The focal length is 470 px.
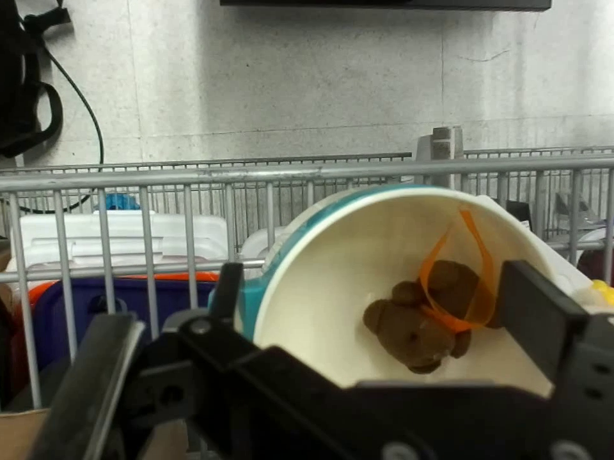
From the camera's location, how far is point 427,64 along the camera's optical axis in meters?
0.949

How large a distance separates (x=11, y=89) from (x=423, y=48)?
2.476 ft

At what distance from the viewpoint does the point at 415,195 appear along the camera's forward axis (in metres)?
0.177

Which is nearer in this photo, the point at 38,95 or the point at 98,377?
the point at 98,377

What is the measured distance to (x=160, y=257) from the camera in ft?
2.033

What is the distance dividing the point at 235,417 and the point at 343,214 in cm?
9.4

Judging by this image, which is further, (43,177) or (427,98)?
(427,98)

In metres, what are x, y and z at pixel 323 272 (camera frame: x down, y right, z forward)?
(0.019, 0.007, 0.210)

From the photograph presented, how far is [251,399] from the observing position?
0.291 feet

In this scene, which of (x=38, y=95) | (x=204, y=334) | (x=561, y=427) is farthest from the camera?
(x=38, y=95)

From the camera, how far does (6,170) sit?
78.3 centimetres

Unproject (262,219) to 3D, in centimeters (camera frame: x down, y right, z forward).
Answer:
(-2.0, -8.4, 87.9)

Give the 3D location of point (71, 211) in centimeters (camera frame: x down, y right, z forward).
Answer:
(-3.5, -44.0, 86.0)

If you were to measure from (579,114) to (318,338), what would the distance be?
1014 mm

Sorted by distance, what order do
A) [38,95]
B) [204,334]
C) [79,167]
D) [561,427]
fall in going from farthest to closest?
[38,95] > [79,167] > [204,334] > [561,427]

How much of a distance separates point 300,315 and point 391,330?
0.045 metres

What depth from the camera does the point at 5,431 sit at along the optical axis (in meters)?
0.203

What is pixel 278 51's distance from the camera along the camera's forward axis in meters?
0.907

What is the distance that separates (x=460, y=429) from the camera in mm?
85

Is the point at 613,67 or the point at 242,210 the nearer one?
the point at 242,210

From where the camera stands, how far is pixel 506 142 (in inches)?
39.06

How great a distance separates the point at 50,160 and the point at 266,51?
46.3cm
